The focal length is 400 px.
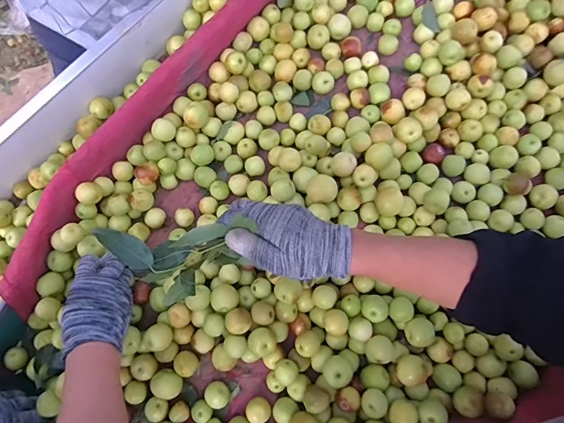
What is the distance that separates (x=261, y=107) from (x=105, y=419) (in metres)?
0.465

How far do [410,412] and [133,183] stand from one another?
0.490 m

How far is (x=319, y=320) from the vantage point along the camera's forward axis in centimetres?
53.8

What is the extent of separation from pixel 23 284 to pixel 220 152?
1.065 feet

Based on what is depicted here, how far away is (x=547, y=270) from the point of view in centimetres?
32.3

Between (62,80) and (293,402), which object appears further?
(62,80)

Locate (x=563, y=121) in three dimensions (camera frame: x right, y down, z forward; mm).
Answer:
(414, -132, 599)

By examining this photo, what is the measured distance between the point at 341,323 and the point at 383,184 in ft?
0.691

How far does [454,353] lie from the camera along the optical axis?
52.9 cm

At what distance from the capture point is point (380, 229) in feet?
1.907

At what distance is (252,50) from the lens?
2.150 ft

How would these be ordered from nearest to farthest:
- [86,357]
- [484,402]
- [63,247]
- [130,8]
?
1. [86,357]
2. [484,402]
3. [63,247]
4. [130,8]

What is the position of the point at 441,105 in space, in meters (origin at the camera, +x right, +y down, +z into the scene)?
(0.239, -0.160, 0.608)

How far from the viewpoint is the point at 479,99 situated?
0.609 metres

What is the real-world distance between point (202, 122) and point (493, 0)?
0.503 m

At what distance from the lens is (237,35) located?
2.120 ft

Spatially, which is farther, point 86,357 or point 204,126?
point 204,126

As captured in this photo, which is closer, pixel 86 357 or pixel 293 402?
pixel 86 357

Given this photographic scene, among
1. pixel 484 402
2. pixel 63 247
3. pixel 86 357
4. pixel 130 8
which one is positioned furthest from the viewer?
pixel 130 8

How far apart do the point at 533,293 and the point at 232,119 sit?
47.1cm

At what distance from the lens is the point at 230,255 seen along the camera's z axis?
15.41 inches

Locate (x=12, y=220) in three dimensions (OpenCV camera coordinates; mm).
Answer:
(-408, 14, 596)

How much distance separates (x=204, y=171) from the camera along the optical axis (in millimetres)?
607
